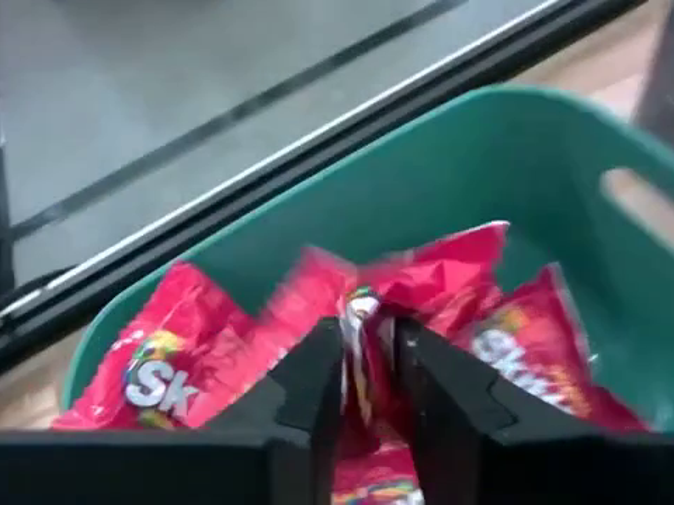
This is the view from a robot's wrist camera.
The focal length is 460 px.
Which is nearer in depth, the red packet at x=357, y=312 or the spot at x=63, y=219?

The red packet at x=357, y=312 is closer to the camera.

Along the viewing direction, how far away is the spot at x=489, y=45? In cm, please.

Approximately 27.4 cm.

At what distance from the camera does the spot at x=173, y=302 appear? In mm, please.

Roughly 154 mm from the viewpoint.

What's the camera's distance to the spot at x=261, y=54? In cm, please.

171.6 cm.

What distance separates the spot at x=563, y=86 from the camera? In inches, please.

The camera is 10.5 in from the spot at x=563, y=86.

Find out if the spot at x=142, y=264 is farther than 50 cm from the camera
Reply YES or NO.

NO.

